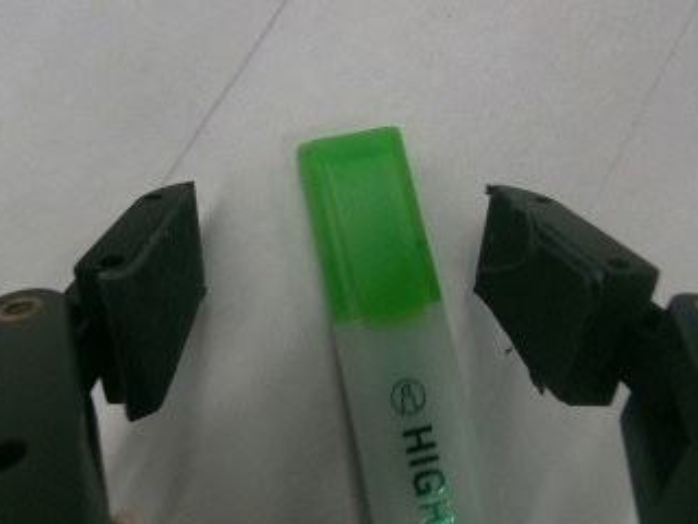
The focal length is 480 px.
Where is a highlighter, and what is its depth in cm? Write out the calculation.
Pixel: (393, 328)
Opposite edges: (335, 343), (446, 321)
Apparent size = √((446 - 335)² + (343 - 321)²) = 113 px
True size ≈ 2.3 cm
Distance from the camera = focal length · true size / apparent size = 480 · 2.3 / 113 = 9.8 cm
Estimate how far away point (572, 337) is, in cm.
7.2
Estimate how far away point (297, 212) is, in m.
0.112
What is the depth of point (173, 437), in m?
0.104
